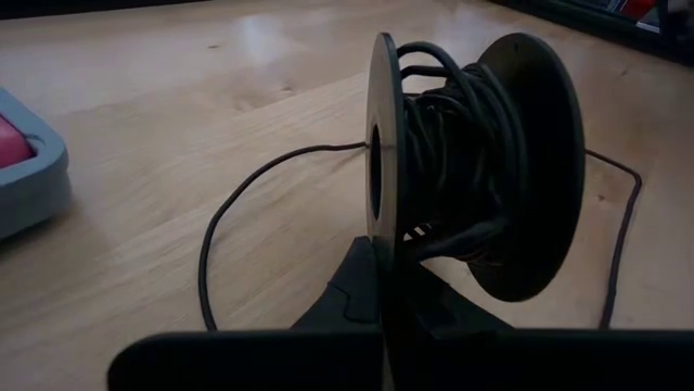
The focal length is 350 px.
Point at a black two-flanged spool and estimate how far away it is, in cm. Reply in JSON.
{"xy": [510, 218], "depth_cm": 8.3}
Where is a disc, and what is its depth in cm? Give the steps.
Location: (526, 65)
Edges: (524, 298), (535, 37)
Size in the image = sqrt((535 - 524)**2 + (298 - 37)**2) = 261 px
Physical size ~ 6.2 cm
Distance from the camera = focal length * physical size / size in the image = 350 * 6.2 / 261 = 8.3 cm
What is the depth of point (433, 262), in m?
0.129
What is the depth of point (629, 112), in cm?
26.4
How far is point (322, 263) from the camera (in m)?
0.121
